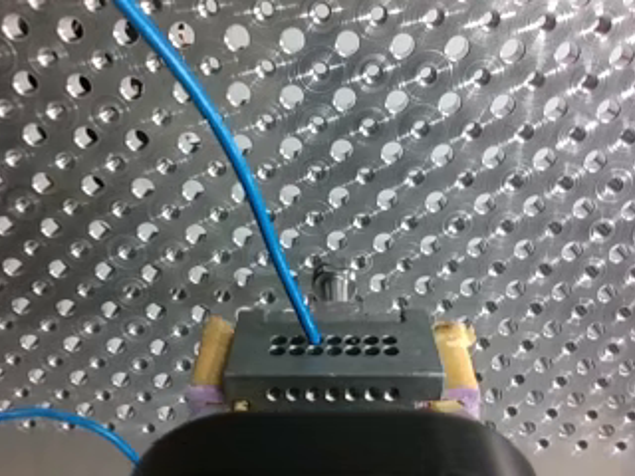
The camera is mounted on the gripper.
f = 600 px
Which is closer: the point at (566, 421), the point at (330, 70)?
the point at (330, 70)
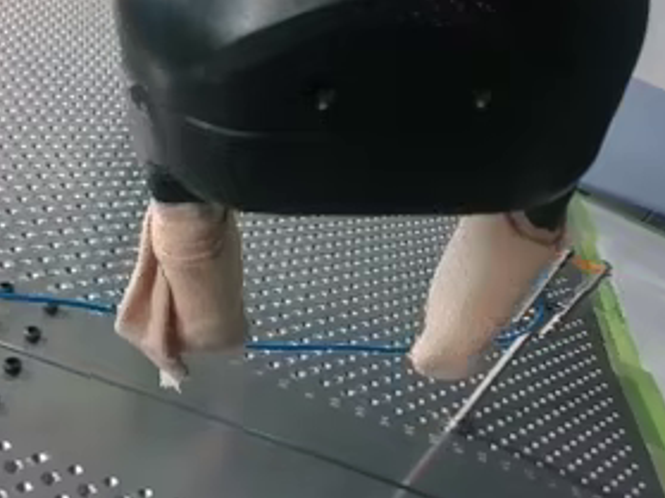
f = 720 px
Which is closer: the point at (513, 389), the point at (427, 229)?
the point at (513, 389)
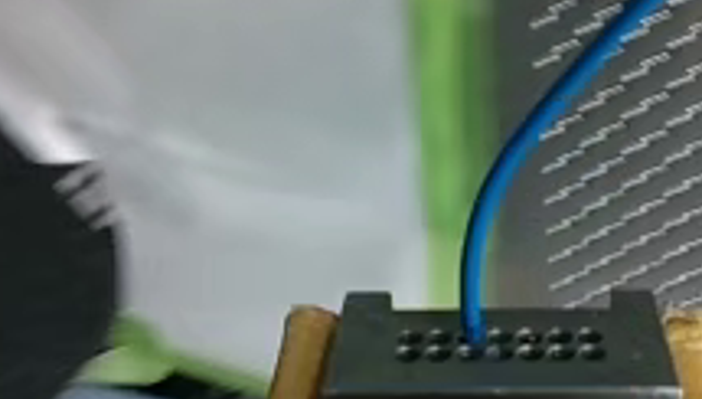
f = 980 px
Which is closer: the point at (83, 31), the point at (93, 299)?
the point at (83, 31)
